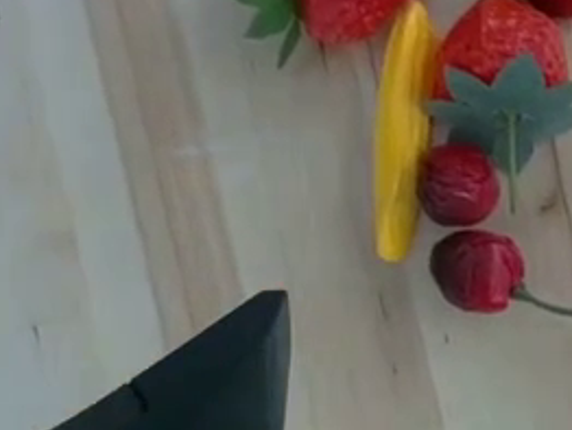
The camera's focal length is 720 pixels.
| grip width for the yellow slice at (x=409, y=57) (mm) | 13 |
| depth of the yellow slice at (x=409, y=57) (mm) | 179 |
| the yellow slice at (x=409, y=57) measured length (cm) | 7 |
